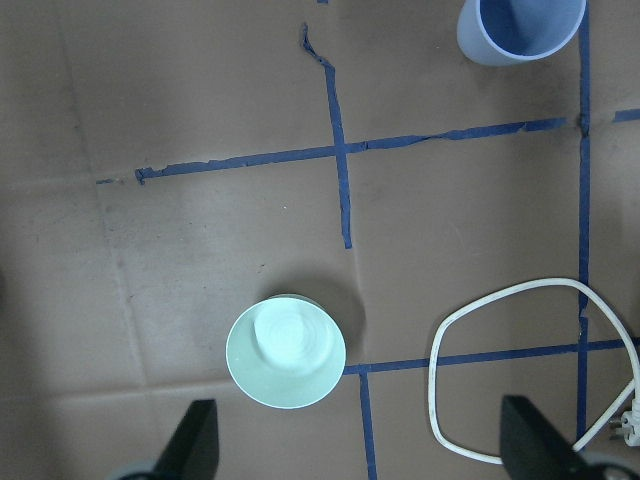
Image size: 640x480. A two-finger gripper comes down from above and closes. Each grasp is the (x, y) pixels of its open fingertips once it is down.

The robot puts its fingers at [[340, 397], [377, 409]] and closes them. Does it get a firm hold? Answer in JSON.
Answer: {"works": false, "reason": "misses"}

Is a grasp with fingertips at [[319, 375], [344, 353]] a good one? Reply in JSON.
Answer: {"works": false, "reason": "too_narrow"}

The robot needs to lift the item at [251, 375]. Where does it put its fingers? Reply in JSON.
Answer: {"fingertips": [[319, 352], [352, 359]]}

